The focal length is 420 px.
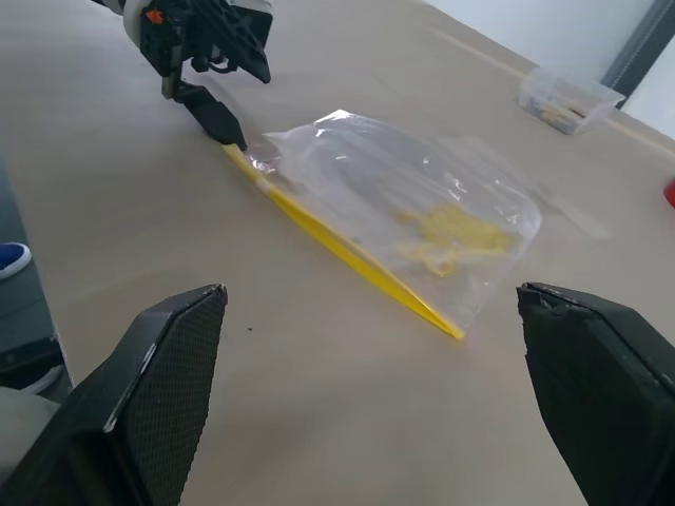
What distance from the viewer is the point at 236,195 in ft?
0.950

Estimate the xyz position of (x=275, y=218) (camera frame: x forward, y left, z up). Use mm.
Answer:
(282, 38, 25)

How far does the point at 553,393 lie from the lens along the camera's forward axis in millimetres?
83

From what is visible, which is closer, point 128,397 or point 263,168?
point 128,397

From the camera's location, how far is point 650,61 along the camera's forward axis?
805 millimetres

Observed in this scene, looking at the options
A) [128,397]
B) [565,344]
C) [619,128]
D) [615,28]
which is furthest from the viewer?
[615,28]

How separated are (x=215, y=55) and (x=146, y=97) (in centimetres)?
8.3

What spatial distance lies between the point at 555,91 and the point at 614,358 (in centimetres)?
64.0

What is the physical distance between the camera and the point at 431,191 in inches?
13.70

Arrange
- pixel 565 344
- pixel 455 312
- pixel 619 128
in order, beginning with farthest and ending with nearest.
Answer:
pixel 619 128, pixel 455 312, pixel 565 344

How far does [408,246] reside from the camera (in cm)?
29.1

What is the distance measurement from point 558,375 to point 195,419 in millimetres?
71

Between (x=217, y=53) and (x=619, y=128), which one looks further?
(x=619, y=128)

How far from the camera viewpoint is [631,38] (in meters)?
0.840

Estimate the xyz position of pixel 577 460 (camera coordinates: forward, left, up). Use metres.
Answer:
(0.075, -0.044, -0.037)

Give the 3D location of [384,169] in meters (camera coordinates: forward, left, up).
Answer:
(0.354, -0.045, 0.073)

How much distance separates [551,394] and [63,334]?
0.199m

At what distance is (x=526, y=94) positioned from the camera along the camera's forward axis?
1.955ft

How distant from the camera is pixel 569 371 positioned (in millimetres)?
77

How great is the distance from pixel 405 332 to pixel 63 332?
17.2 cm

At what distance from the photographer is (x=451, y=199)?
346mm

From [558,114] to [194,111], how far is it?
1.563 feet

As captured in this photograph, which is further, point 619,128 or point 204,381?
point 619,128
